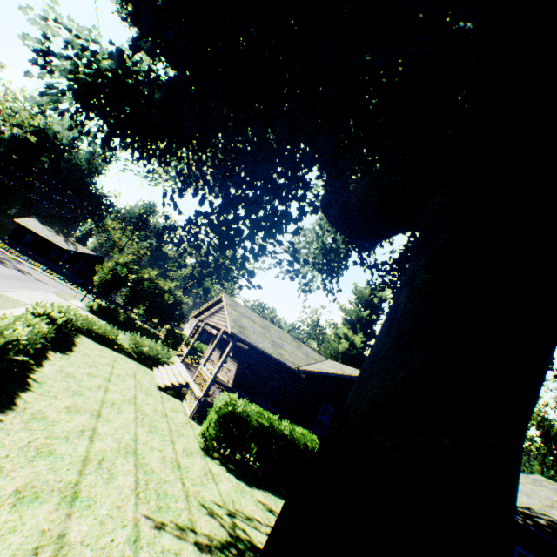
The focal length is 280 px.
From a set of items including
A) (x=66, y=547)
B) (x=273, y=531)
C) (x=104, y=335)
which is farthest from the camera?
(x=104, y=335)

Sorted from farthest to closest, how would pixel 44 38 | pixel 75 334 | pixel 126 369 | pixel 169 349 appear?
pixel 169 349 → pixel 75 334 → pixel 126 369 → pixel 44 38

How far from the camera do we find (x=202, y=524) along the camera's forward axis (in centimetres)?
666

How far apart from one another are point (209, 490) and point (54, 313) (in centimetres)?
1080

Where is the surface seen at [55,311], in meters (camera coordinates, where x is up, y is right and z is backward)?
(-1.53, -10.46, -13.05)

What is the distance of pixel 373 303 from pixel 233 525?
924 centimetres

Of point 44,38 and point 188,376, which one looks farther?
point 188,376

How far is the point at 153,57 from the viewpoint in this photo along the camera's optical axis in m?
4.00

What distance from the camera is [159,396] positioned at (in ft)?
46.8

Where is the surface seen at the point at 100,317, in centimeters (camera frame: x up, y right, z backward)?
(-400, -1838, -2877)

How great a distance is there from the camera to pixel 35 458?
582cm

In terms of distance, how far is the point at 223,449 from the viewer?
427 inches

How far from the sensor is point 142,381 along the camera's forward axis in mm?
15094

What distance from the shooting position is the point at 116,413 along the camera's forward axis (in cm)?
976

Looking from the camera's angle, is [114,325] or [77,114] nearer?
[77,114]

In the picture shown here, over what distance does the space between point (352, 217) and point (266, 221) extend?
1.87m

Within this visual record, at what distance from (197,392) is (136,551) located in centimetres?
946

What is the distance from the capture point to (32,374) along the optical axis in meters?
9.20

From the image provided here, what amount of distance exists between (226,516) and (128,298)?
28.3 m

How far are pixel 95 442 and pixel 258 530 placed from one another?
5.07 m

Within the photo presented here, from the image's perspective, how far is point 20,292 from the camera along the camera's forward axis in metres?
19.5

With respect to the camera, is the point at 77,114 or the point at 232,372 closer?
the point at 77,114

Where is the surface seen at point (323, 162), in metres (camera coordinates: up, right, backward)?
(2.57, 0.99, -6.15)
